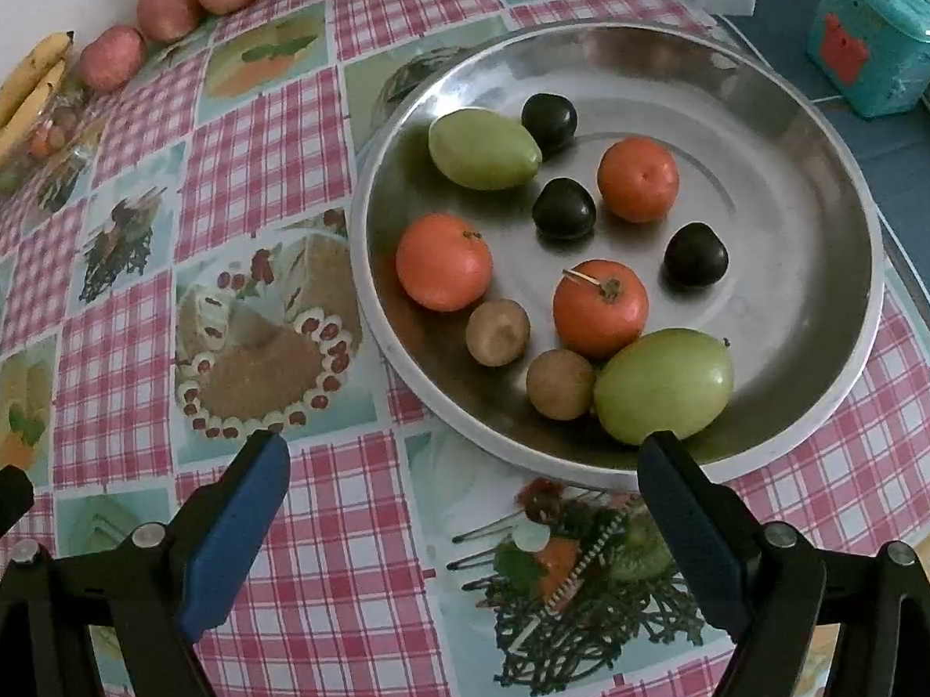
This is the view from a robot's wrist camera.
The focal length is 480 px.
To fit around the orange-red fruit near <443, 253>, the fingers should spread 0.037 m.
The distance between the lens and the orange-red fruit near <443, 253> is 0.186 m.
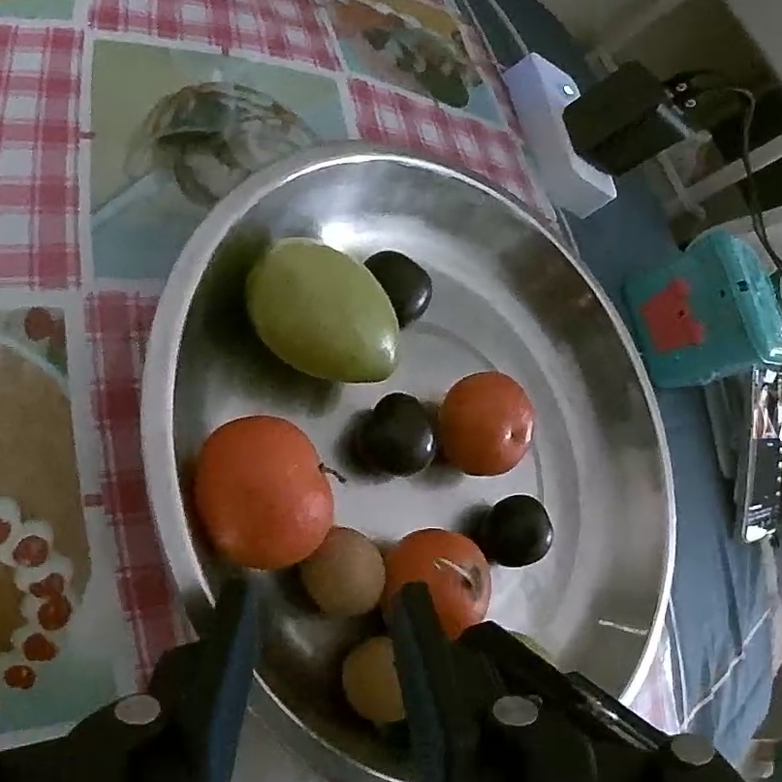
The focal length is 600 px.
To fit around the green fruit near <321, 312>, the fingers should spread 0.051 m.
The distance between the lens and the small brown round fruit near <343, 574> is 0.165 m.
